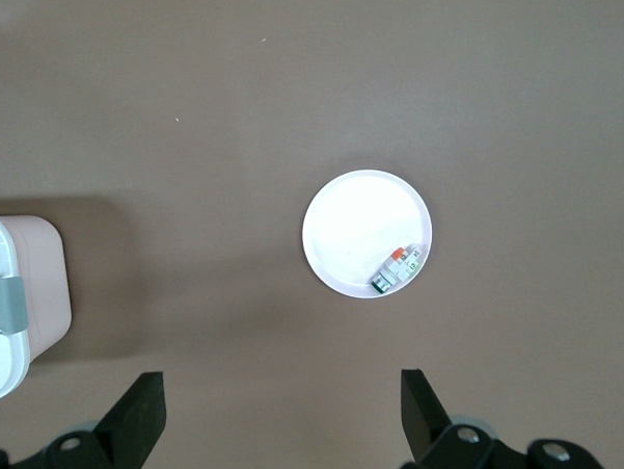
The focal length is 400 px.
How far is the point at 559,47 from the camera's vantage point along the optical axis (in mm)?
555

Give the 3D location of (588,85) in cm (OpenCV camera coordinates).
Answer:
(38.9, -20.9, 56.1)

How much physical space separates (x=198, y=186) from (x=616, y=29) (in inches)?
24.57

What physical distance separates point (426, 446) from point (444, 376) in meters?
0.55

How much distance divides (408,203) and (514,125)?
18.6 centimetres

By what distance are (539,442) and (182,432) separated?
65.1cm

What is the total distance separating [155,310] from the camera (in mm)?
612

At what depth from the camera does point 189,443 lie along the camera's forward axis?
638mm

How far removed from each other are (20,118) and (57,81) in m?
0.08

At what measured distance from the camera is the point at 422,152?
57.7 centimetres

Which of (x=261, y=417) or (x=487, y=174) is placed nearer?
(x=487, y=174)

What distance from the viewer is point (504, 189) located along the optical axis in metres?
0.58

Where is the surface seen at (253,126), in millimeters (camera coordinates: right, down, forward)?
(-84, -156, 577)

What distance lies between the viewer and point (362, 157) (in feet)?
1.90

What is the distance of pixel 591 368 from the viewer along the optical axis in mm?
610

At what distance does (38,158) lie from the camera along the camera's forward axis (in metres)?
0.59

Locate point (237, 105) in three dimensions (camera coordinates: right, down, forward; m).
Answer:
(-0.107, -0.185, 0.573)

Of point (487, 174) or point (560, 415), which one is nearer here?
point (487, 174)

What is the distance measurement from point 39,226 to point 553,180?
0.73 m

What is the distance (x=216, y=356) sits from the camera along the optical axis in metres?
0.62

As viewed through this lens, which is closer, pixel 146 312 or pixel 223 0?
pixel 223 0
